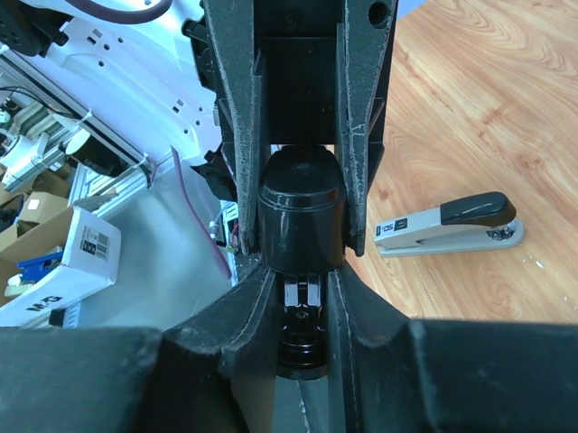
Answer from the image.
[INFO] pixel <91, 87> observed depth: 70.4 centimetres
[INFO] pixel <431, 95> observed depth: 55.5 centimetres
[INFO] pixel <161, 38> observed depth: 30.7 centimetres
